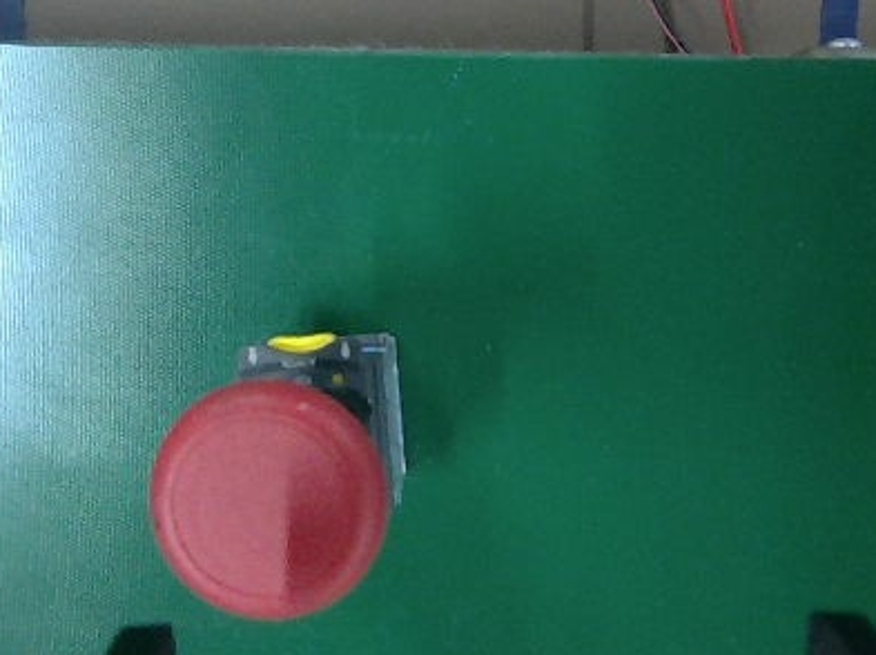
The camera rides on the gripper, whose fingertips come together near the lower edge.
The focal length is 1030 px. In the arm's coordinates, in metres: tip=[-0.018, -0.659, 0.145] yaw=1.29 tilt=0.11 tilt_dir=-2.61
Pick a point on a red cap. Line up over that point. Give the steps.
Red cap: at (266, 480)
Spot straight below the gripper: (489, 526)
Gap right in the picture ≈ -0.035 m
Gap up in the picture ≈ 0.025 m
Picture right, in the arm's axes = (cos(yaw), sin(yaw)) = (cos(1.29), sin(1.29)) = (0.277, 0.961)
Picture up, in the arm's axes = (-sin(yaw), cos(yaw)) = (-0.961, 0.277)
Move = gap right × picture right + gap up × picture up = -0.035 × (0.277, 0.961) + 0.025 × (-0.961, 0.277) = (-0.034, -0.027) m
Goal = tip + move = (-0.018, -0.659) + (-0.034, -0.027) = (-0.052, -0.686) m
Distance to move = √((-0.034)² + (-0.027)²) = 0.043 m
Lined up to begin with (within 0.02 m)? 0.043 ≥ 0.02, so no
